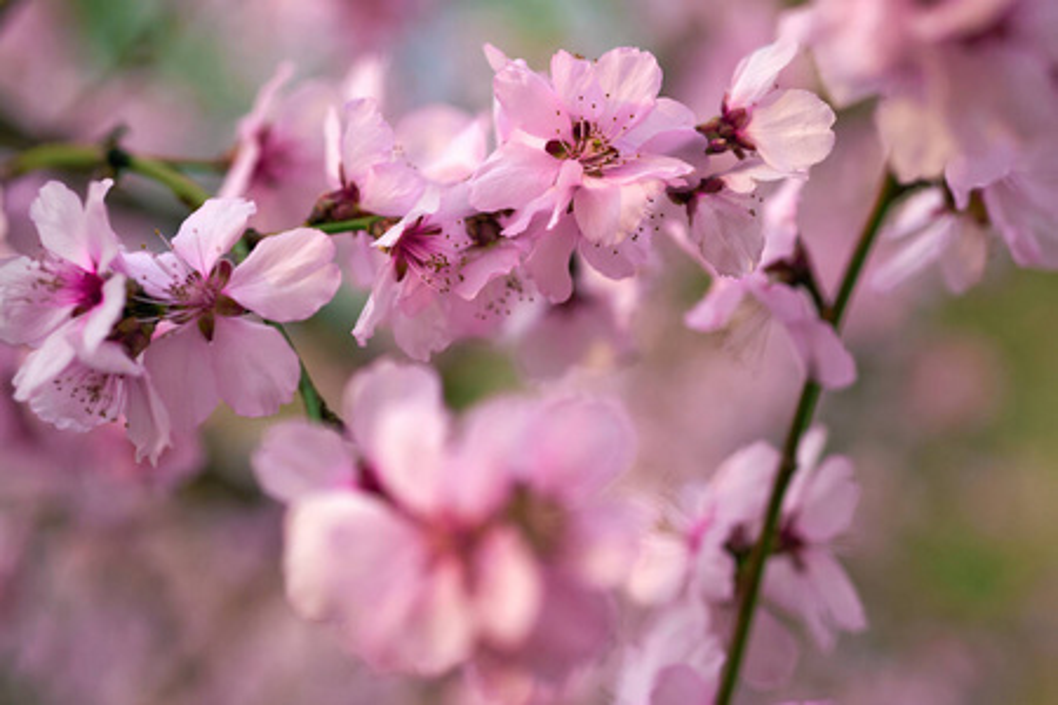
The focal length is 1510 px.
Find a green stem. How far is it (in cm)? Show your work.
Location: (311, 391)
Edges: (276, 323), (335, 426)
Size in pixels = sqrt((335 - 276)^2 + (426 - 323)^2) = 119 px
Actual size ≈ 1.9 cm
Depth = focal length * actual size / size in pixels = 1510 * 1.9 / 119 = 24.1 cm
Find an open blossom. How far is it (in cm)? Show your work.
Location: (452, 527)
Edges: (264, 485), (621, 565)
Size in pixels = sqrt((621 - 264)^2 + (565 - 485)^2) = 366 px
Actual size ≈ 4.9 cm
Depth = focal length * actual size / size in pixels = 1510 * 4.9 / 366 = 20.2 cm
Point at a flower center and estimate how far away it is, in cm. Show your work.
Location: (586, 149)
Edges: (548, 142), (619, 158)
Size in pixels = sqrt((619 - 548)^2 + (158 - 142)^2) = 73 px
Actual size ≈ 1.2 cm
Depth = focal length * actual size / size in pixels = 1510 * 1.2 / 73 = 24.8 cm
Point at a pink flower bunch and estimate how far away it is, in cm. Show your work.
Location: (558, 189)
Edges: (313, 217), (831, 118)
Size in pixels = sqrt((831 - 313)^2 + (217 - 118)^2) = 527 px
Actual size ≈ 8.8 cm
Depth = focal length * actual size / size in pixels = 1510 * 8.8 / 527 = 25.2 cm
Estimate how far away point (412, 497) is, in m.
0.204
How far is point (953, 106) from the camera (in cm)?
21.4
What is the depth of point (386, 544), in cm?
20.0
